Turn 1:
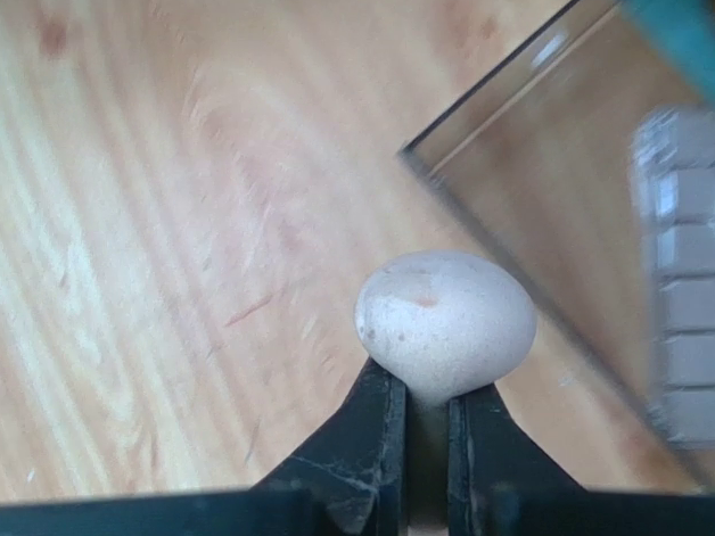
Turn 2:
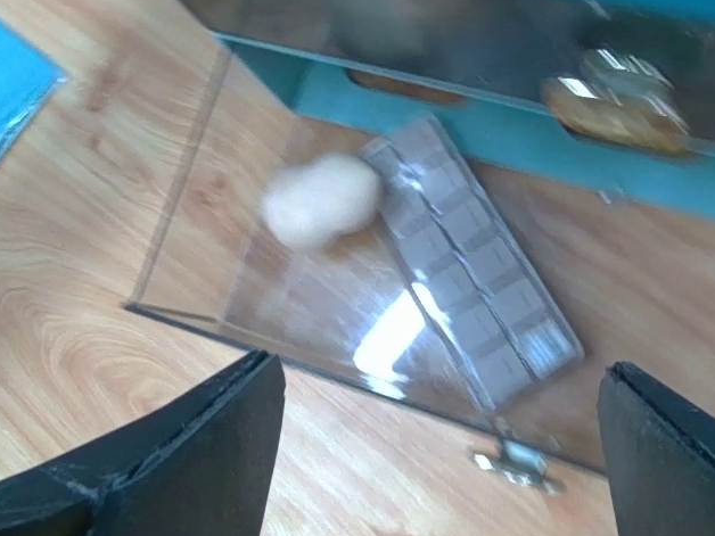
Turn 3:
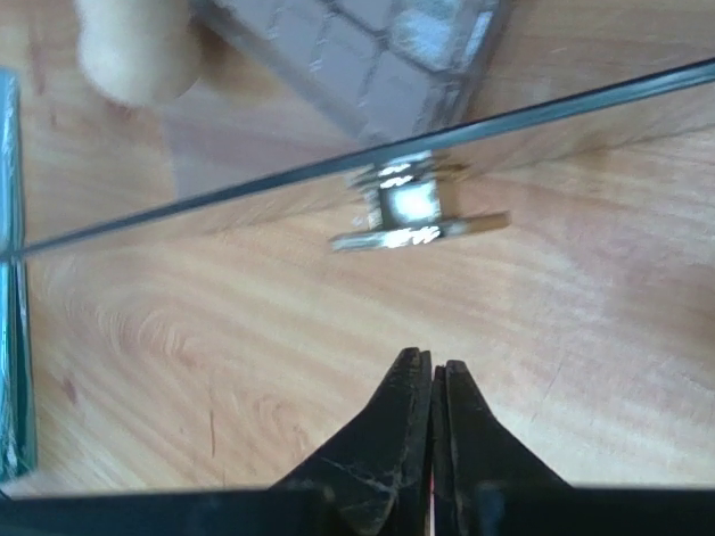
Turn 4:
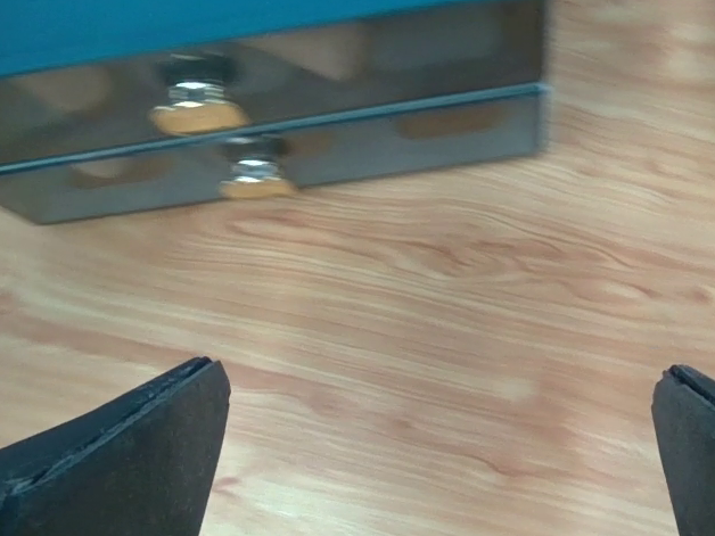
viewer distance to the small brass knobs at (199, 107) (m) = 0.349
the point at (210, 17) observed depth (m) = 0.322
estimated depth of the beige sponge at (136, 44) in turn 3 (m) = 0.239
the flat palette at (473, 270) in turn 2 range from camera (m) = 0.313
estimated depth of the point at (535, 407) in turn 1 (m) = 0.286
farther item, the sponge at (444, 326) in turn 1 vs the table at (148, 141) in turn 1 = table
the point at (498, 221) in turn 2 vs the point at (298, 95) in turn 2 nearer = point at (498, 221) in turn 2
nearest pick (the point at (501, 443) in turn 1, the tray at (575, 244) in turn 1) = point at (501, 443) in turn 1
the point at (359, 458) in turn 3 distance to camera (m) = 0.092
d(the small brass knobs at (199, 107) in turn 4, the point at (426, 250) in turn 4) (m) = 0.158
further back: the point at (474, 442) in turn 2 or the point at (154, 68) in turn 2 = point at (154, 68) in turn 2
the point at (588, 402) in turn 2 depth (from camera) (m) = 0.307
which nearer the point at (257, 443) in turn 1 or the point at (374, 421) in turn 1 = point at (374, 421) in turn 1
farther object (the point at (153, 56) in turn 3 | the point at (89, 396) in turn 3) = point at (89, 396) in turn 3
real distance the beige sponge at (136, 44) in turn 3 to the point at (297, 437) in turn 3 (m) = 0.143
